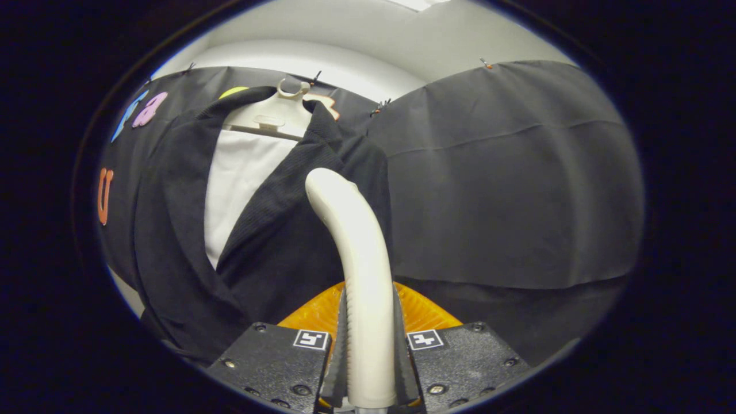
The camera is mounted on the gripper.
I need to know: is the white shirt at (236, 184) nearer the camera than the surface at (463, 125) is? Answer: Yes.
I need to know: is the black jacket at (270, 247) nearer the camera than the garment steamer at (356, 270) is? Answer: No.
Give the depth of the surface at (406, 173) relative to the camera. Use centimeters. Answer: Its depth is about 49.7 centimeters.
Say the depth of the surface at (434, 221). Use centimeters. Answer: 39.5 centimeters, roughly.
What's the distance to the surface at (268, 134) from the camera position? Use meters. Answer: I'd say 0.181 meters.
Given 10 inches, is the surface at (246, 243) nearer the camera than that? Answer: Yes.
